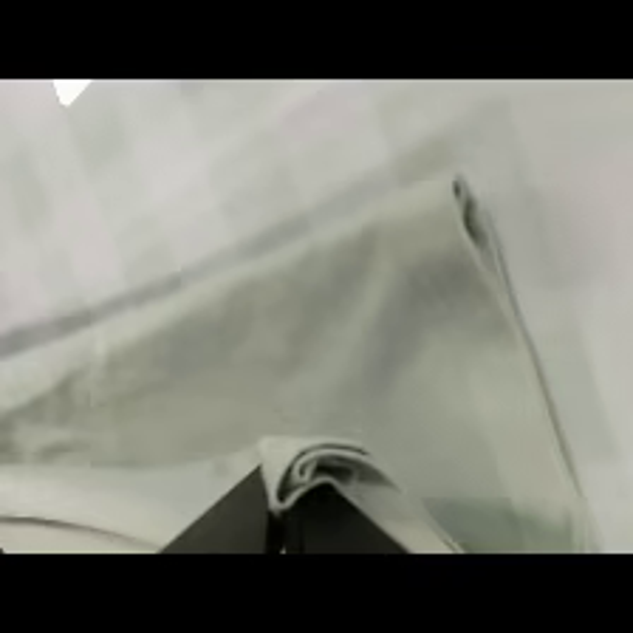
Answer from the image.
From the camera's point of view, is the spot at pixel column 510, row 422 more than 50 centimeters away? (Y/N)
N
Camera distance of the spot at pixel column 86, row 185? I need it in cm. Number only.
31.9
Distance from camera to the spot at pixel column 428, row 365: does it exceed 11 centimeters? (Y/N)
Y
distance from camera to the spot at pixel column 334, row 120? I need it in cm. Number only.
21.8
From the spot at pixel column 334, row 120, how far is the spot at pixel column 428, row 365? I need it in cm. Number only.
8.9
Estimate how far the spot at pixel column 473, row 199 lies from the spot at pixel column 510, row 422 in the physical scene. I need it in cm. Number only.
7.1
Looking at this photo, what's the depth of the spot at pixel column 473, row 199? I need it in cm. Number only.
19.4
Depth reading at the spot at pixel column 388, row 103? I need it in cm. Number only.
20.4
